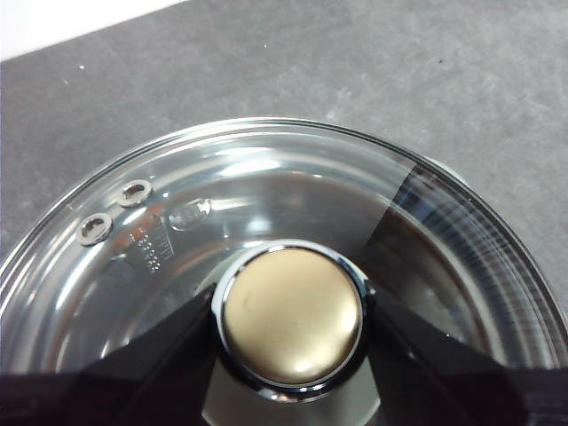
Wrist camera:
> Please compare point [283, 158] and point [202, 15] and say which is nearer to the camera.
point [283, 158]
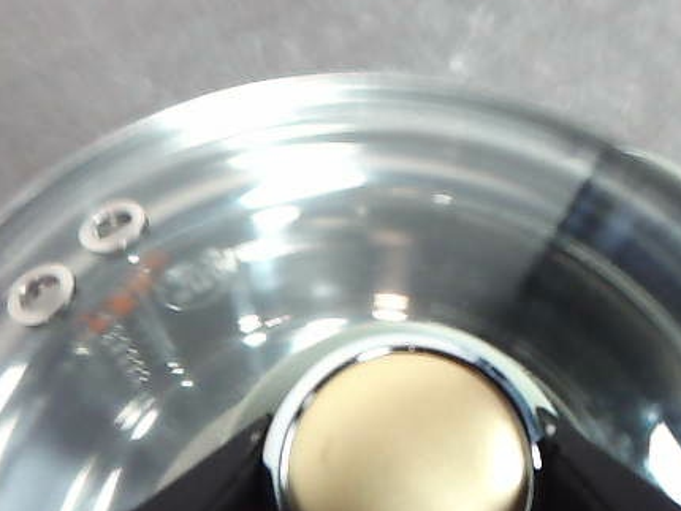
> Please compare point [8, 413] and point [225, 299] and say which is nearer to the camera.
point [8, 413]
